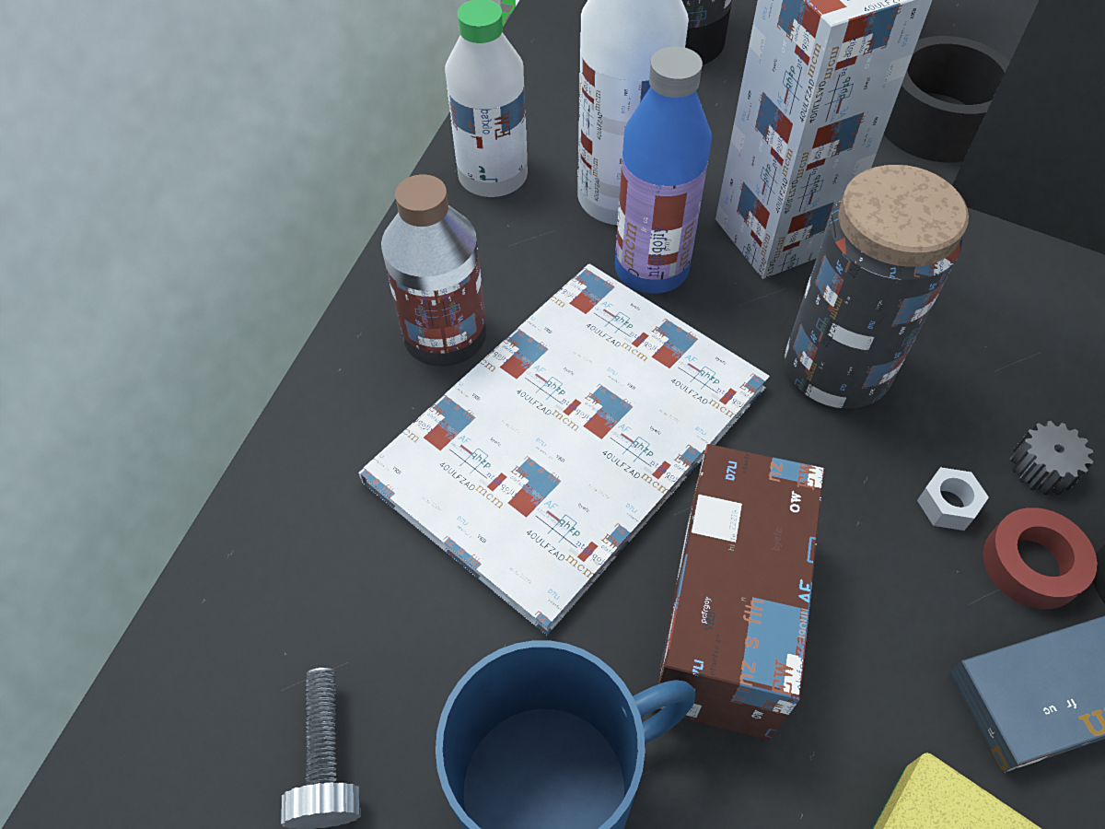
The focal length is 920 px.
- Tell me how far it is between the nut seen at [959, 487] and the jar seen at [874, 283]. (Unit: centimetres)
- 15.3 centimeters
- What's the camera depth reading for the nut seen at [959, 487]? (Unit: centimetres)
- 57.3 centimeters
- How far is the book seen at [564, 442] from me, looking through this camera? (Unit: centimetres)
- 58.6 centimeters
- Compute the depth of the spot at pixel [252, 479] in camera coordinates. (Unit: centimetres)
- 59.0 centimeters
